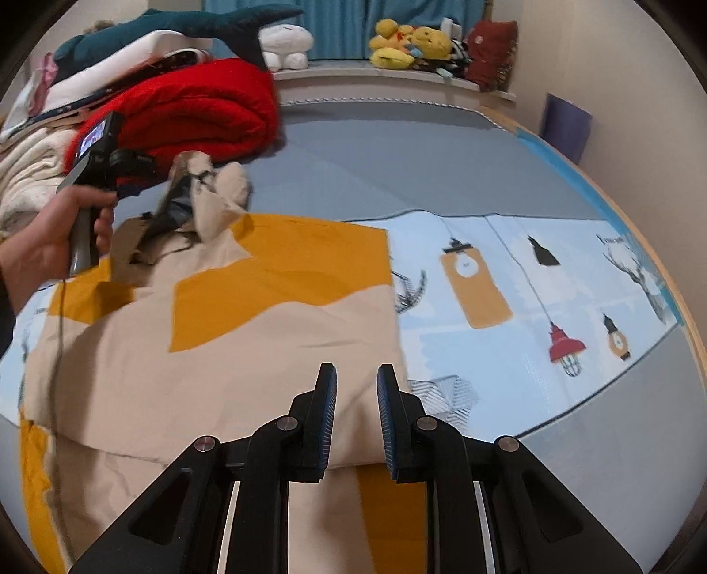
Input: Find the depth of the bed near (398, 146).
Output: The camera is separated from the bed near (398, 146) by 54.4 cm.
